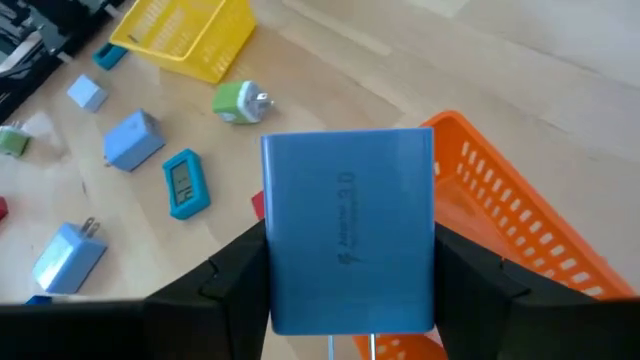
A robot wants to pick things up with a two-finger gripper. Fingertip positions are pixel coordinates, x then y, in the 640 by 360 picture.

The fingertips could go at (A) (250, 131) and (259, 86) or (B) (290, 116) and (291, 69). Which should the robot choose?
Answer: A

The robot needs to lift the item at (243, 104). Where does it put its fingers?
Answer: [[245, 131], [262, 86]]

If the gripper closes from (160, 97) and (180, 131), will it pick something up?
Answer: No

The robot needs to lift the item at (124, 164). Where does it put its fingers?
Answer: [[116, 172], [166, 133]]

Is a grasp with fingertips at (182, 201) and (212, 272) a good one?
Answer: No

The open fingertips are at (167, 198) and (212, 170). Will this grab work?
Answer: Yes

